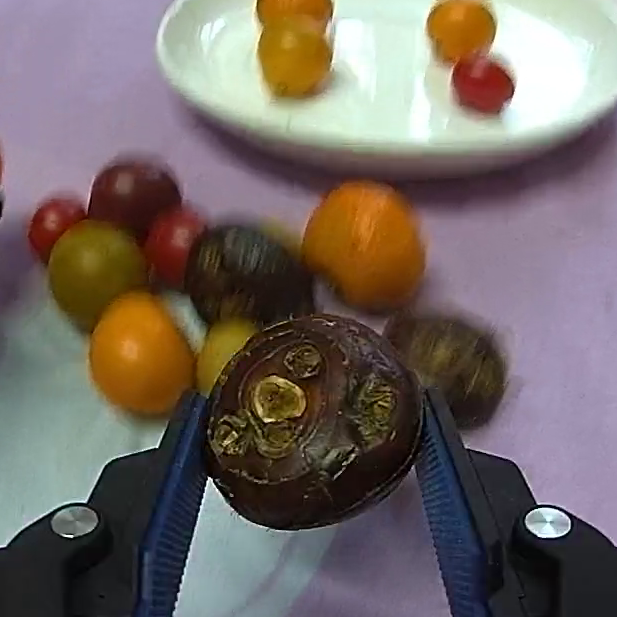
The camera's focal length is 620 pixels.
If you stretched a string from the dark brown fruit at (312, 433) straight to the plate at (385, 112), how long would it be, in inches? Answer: It's about 8.5 in.
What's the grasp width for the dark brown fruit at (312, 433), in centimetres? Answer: roughly 3.9 cm
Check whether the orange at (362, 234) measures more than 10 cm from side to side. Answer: no
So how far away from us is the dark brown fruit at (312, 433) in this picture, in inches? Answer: It's about 4.1 in away.
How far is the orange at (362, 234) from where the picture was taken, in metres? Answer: Somewhere near 0.198 m.
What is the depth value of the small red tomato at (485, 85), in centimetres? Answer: 27.1 cm, roughly.
